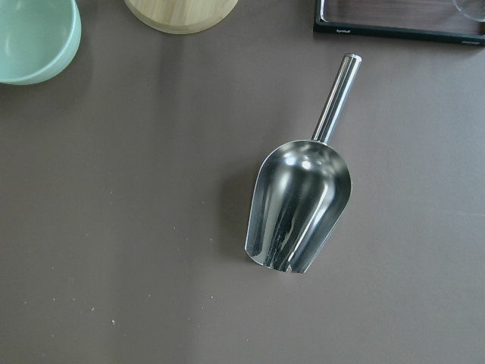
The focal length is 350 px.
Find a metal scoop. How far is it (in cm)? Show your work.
Location: (301, 189)
Endpoints: (281, 146), (350, 180)
Apparent size = sqrt((350 - 281)^2 + (180 - 146)^2) = 77 px
Physical size: about 7.8 cm
Distance from the camera = focal length * physical size / apparent size = 350 * 7.8 / 77 = 35.5 cm
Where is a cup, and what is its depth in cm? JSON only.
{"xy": [39, 29], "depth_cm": 39.7}
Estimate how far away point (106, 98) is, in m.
0.404
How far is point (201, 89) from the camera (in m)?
0.404
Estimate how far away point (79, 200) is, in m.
0.397
